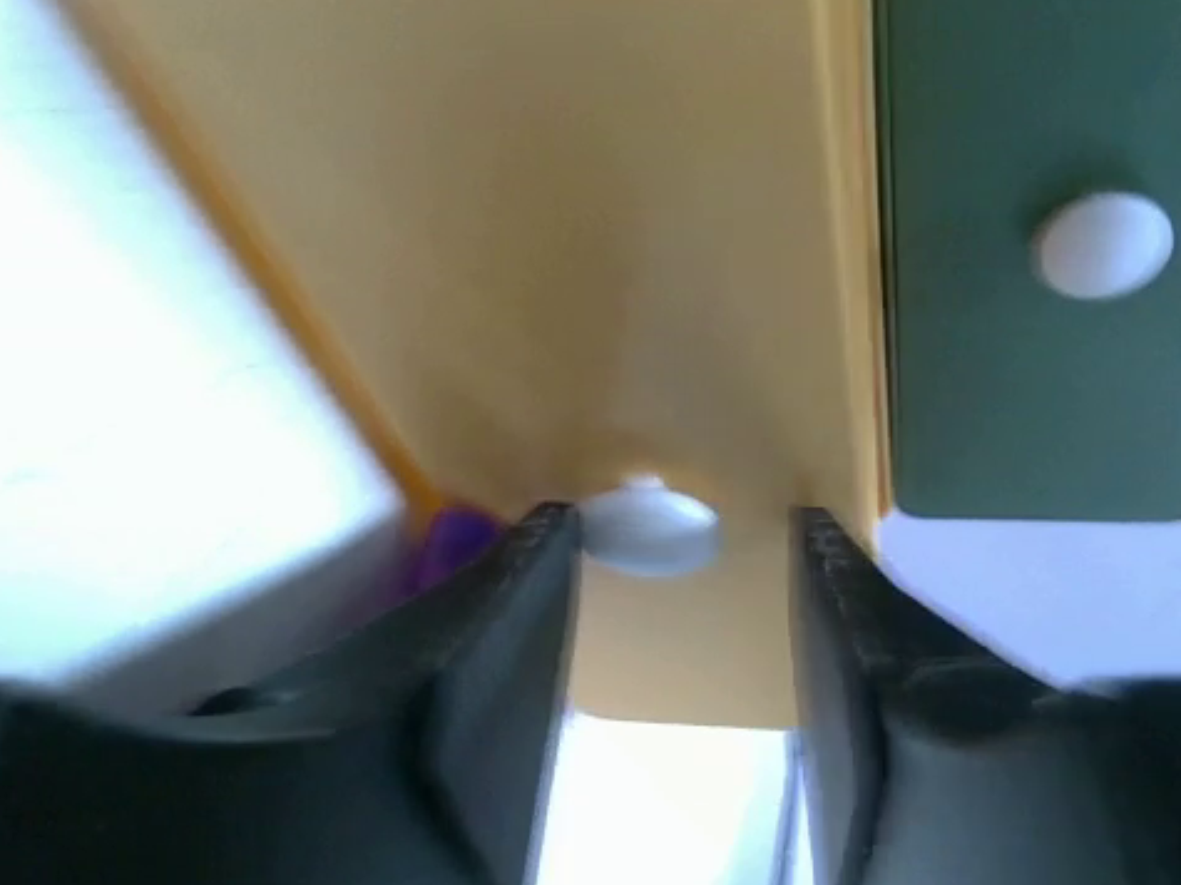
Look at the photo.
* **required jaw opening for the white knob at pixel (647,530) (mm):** 21
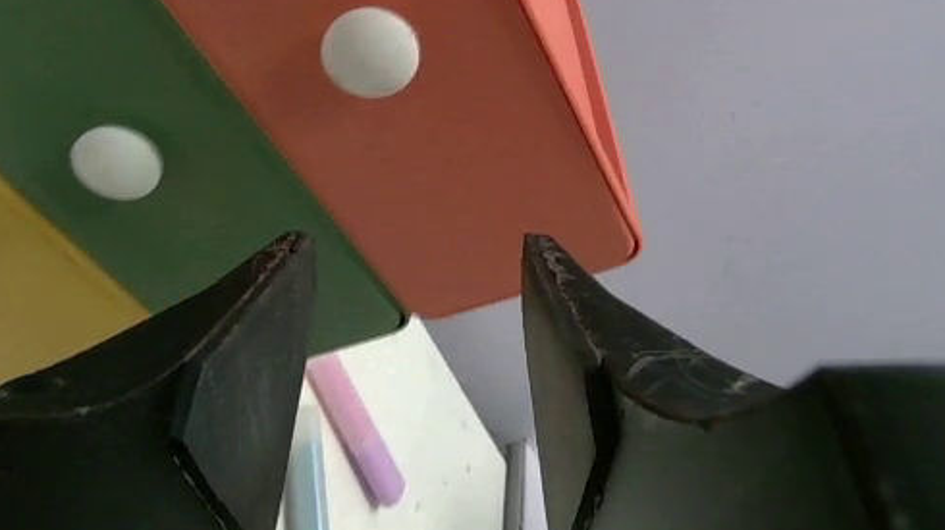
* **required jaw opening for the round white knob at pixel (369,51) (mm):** 22
